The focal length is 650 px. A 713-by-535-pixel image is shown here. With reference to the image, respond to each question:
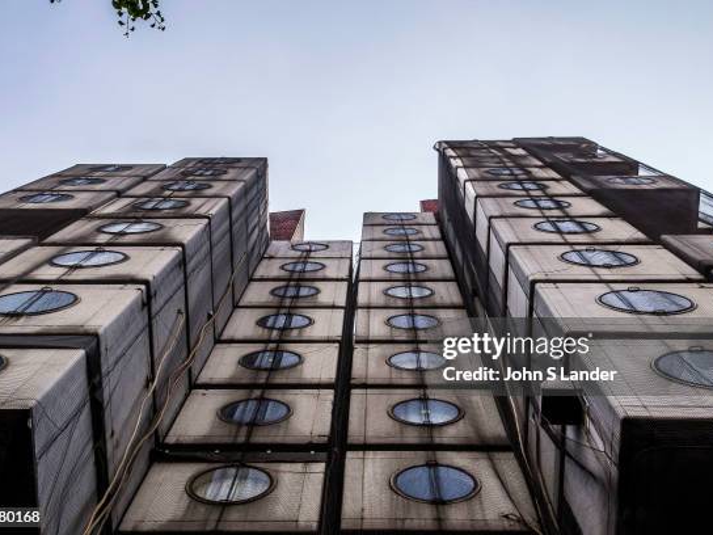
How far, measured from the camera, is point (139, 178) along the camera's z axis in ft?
90.8

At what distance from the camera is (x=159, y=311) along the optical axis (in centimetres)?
1505

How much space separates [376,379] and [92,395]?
29.0 feet

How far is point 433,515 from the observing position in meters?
12.5

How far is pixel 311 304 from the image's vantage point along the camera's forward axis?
922 inches

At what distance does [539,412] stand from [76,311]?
9458 millimetres

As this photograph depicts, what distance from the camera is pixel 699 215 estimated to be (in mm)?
23432

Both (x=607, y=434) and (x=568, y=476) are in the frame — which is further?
(x=568, y=476)

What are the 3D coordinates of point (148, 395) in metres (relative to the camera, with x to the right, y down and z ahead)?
(-4.49, 2.76, 13.94)

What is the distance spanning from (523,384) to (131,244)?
35.3ft

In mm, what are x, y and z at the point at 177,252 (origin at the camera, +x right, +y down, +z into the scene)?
(-4637, -391, 16725)

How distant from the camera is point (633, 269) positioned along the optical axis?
15.1 meters

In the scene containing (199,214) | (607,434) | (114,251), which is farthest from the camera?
(199,214)

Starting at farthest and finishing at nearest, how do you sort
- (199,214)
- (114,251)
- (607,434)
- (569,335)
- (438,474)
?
(199,214)
(114,251)
(438,474)
(569,335)
(607,434)

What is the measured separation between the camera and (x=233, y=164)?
3050 cm

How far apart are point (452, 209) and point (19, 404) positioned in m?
22.5

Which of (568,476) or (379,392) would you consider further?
(379,392)

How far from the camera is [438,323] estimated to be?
21.7m

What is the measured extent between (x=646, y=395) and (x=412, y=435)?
7.34m

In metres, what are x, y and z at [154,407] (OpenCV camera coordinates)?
(-4.61, 3.18, 14.70)

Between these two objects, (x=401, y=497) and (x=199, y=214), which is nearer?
(x=401, y=497)

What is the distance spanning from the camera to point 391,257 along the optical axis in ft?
94.3

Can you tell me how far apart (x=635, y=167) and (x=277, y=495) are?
22.6m
